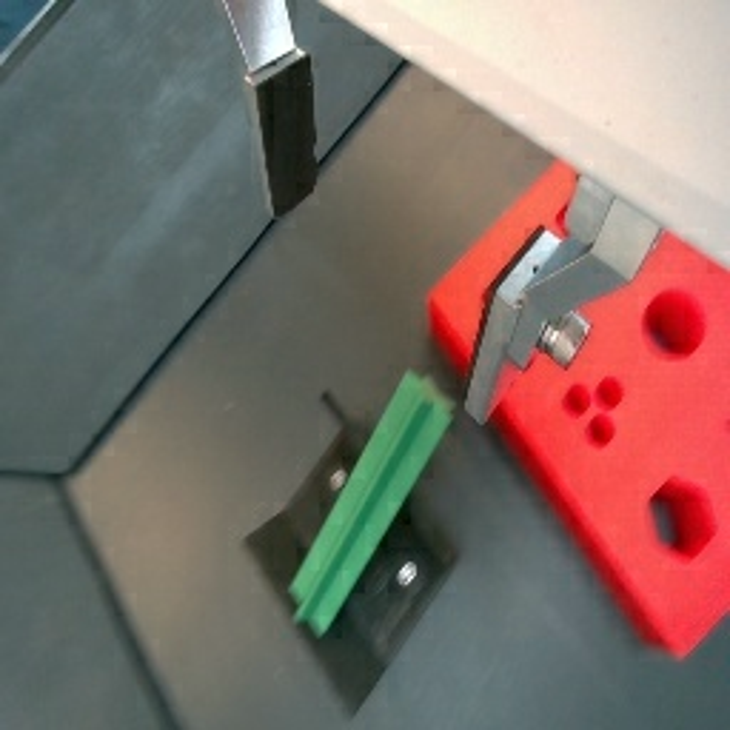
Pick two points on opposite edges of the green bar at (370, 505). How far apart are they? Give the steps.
True size ≈ 3.4 cm
Edge pixels: (343, 491), (391, 517)
Apparent size = √((391 − 343)² + (517 − 491)²) = 55 px
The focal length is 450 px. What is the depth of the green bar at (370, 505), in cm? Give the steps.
Depth = focal length × true size ÷ apparent size = 450 × 3.4 ÷ 55 = 27.8 cm
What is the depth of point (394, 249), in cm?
40.8
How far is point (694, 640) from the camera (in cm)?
25.2
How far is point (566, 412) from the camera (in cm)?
29.6
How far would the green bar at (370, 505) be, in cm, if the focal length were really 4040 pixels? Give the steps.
Depth = focal length × true size ÷ apparent size = 4040 × 3.4 ÷ 55 = 249.7 cm
